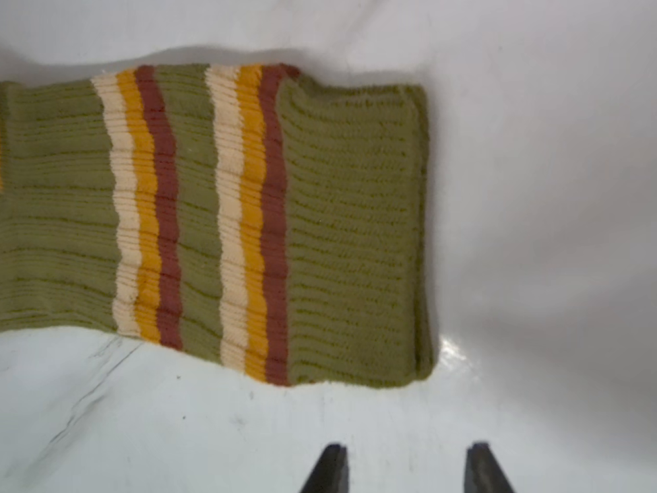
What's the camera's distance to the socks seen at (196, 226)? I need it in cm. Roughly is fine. 15 cm
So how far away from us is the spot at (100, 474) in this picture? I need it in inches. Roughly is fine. 9 in
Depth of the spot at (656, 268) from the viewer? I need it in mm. 94 mm
